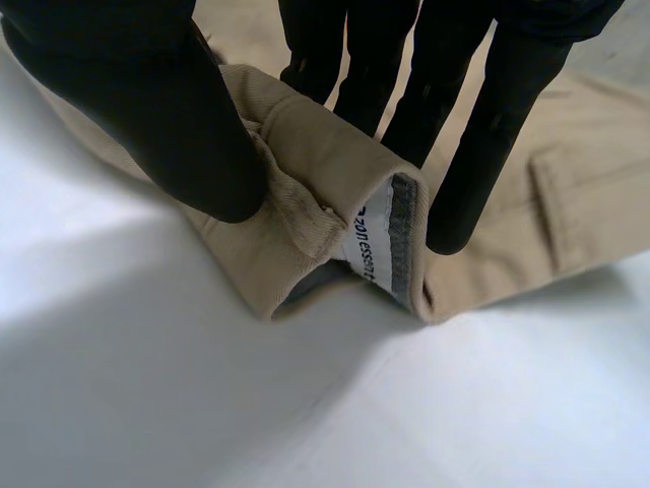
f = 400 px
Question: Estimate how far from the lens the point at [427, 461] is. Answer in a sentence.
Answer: In camera coordinates, the point at [427, 461] has a depth of 162 mm.

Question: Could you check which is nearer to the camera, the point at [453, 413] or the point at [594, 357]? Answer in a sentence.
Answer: Checking the point at [453, 413] against the point at [594, 357], the one with less depth is the point at [453, 413].

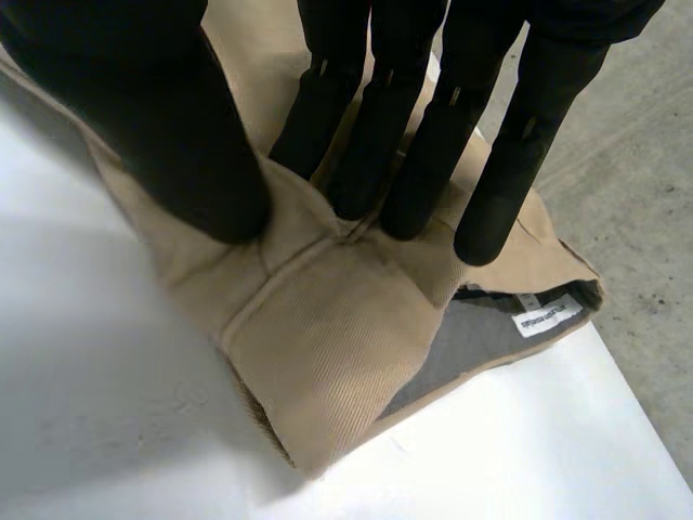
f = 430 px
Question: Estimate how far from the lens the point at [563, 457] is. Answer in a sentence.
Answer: In camera coordinates, the point at [563, 457] has a depth of 261 mm.

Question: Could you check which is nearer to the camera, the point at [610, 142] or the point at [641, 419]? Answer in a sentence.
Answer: Checking the point at [610, 142] against the point at [641, 419], the one with less depth is the point at [641, 419].

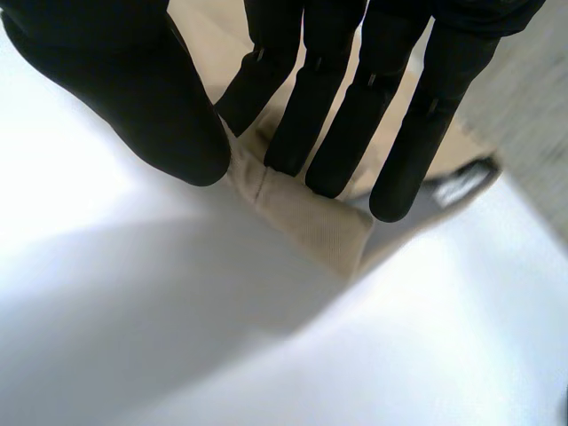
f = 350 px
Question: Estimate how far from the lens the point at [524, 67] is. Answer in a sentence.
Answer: In camera coordinates, the point at [524, 67] has a depth of 536 mm.

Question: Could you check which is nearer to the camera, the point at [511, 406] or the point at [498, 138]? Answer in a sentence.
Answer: Checking the point at [511, 406] against the point at [498, 138], the one with less depth is the point at [511, 406].

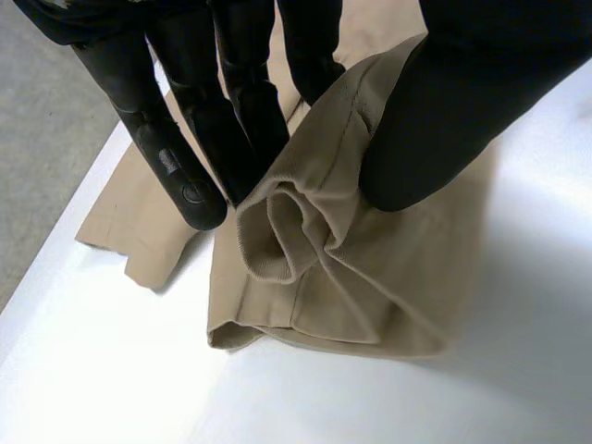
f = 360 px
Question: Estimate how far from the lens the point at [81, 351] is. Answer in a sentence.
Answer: In camera coordinates, the point at [81, 351] has a depth of 408 mm.

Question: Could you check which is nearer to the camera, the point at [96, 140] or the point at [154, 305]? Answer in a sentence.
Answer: Checking the point at [96, 140] against the point at [154, 305], the one with less depth is the point at [154, 305].

